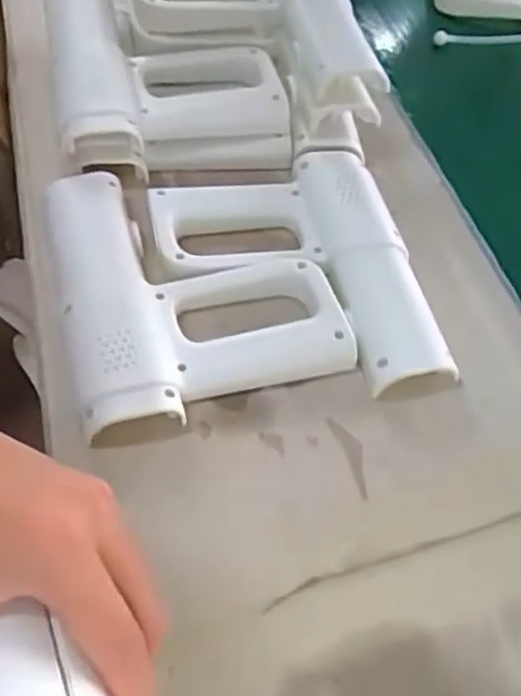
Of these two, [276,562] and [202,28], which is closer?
[276,562]

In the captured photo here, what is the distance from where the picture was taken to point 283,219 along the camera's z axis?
0.495 metres

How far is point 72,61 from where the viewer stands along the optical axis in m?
0.530

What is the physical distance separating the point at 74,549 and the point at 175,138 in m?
0.366

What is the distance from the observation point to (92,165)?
50.4 centimetres

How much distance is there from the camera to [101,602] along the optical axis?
0.234 metres

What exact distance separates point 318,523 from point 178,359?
133 mm

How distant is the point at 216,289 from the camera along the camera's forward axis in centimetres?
46.0

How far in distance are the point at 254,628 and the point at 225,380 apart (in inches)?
5.72

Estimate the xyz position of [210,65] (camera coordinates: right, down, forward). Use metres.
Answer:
(-0.042, -0.238, 0.537)

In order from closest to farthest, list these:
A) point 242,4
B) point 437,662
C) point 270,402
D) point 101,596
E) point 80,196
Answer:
point 101,596 → point 437,662 → point 270,402 → point 80,196 → point 242,4

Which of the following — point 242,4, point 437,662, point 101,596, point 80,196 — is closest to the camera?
point 101,596

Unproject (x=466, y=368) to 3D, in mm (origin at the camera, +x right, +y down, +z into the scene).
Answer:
(144, 14, 450)

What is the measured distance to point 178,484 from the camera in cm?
40.0

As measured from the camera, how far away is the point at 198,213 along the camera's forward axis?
1.618ft

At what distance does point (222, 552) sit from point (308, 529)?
2.04 inches

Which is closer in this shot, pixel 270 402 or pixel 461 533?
pixel 461 533

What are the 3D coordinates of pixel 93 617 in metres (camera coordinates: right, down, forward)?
(-0.056, 0.091, 0.232)

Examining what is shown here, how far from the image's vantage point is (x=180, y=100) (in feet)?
1.661

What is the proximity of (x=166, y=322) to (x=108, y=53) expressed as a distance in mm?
252

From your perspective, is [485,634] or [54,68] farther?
[54,68]

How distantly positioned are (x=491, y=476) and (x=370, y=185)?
23.1 cm

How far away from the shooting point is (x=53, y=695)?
21.9 cm
